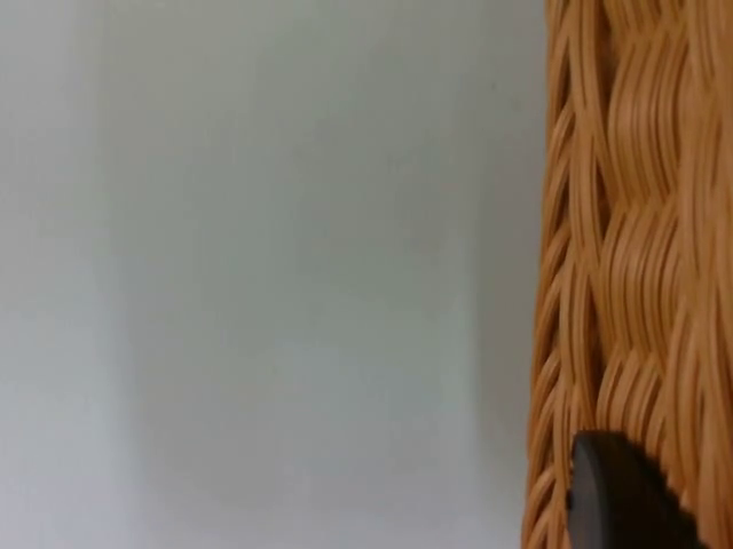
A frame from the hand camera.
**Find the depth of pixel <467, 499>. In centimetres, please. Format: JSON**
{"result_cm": 27.3}

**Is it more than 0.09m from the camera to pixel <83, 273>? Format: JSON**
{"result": true}

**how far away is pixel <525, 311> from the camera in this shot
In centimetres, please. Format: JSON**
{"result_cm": 27.6}

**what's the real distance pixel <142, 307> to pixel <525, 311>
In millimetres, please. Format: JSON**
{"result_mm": 143}

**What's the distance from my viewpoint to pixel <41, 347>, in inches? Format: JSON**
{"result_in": 8.3}

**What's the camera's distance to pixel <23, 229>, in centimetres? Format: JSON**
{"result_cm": 20.6}

